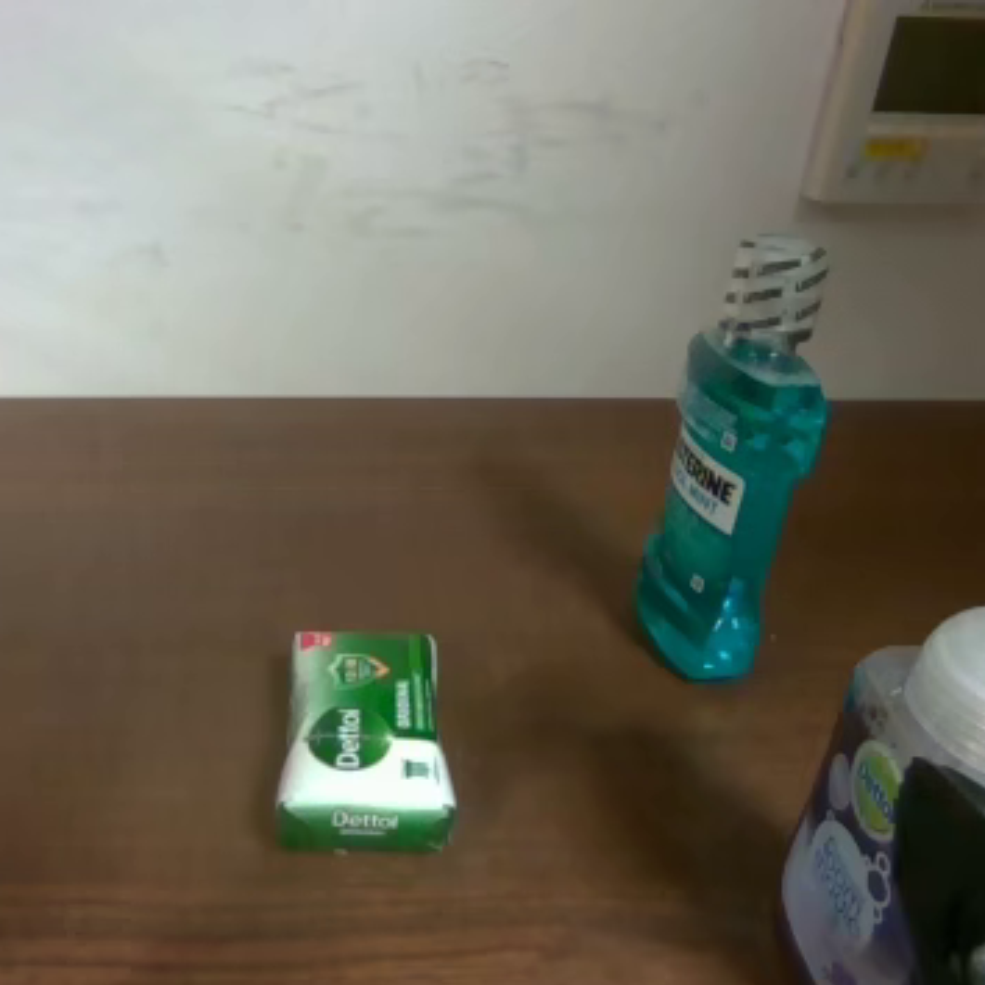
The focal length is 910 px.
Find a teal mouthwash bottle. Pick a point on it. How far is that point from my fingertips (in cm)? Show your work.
Where the fingertips would meet: at (388, 829), depth ≈ 9.5 cm
Teal mouthwash bottle: at (752, 399), depth ≈ 32.8 cm
Ahead = object depth − fingertip depth = 32.8 − 9.5 = 23.3 cm
Right of the fingertips ≈ 13.2 cm
Down from the fingertips ≈ -7.1 cm
Total distance = √(ahead² + right² + down²) = √(23.3² + 13.2² + (-7.1)²) = 27.7 cm
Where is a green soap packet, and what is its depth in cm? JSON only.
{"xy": [363, 802], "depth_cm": 28.4}
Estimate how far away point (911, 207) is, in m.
0.602
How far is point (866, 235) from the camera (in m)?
0.609
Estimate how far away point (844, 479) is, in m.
0.556
